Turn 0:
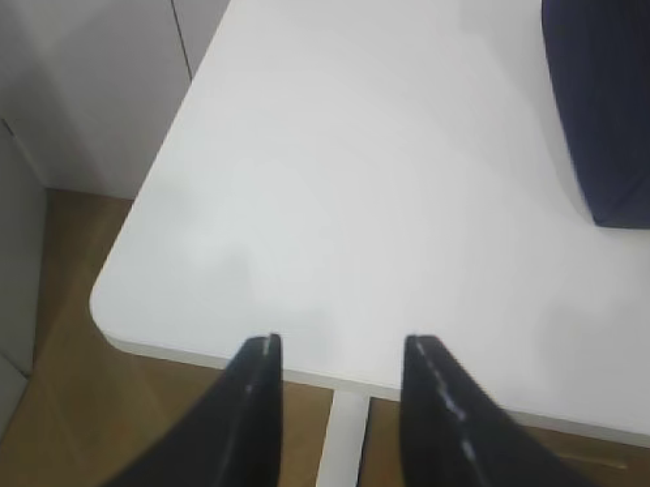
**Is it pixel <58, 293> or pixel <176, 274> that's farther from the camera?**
Pixel <58, 293>.

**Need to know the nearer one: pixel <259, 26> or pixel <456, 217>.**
Pixel <456, 217>.

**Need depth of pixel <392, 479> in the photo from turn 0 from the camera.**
About 922 mm.

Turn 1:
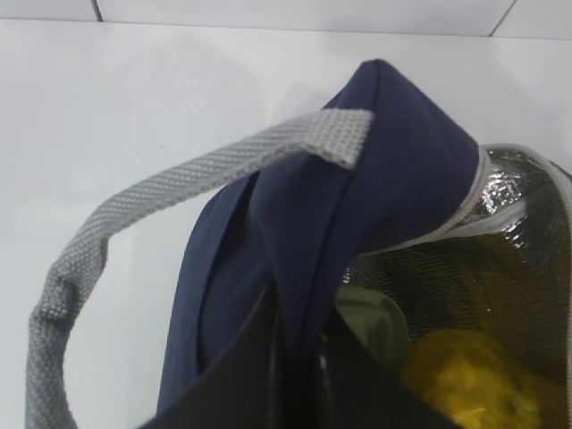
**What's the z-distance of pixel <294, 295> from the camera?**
About 94 mm.

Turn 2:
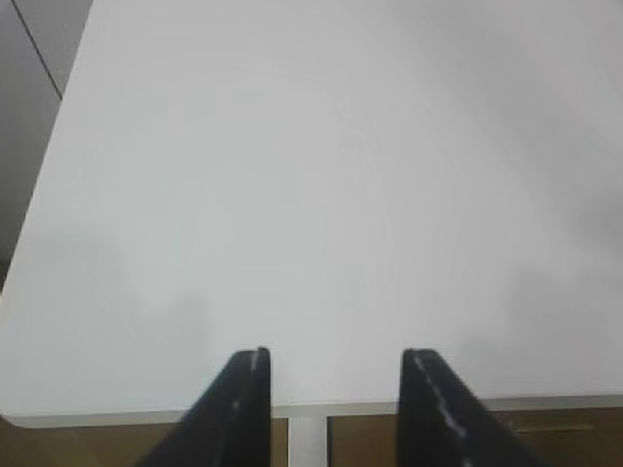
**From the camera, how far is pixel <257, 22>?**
About 521 mm.

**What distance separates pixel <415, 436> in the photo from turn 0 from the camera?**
About 106 mm.

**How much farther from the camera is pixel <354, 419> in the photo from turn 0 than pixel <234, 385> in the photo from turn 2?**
845 mm.

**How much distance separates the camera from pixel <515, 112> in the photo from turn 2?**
About 446 mm.

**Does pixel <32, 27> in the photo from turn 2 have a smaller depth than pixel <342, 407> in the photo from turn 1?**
No.

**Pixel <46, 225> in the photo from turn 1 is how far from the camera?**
About 346 mm.

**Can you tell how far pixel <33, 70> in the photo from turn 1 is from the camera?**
About 412 mm.

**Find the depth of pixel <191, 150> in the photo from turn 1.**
About 394 mm.

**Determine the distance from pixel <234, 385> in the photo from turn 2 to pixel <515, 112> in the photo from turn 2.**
About 389 mm.

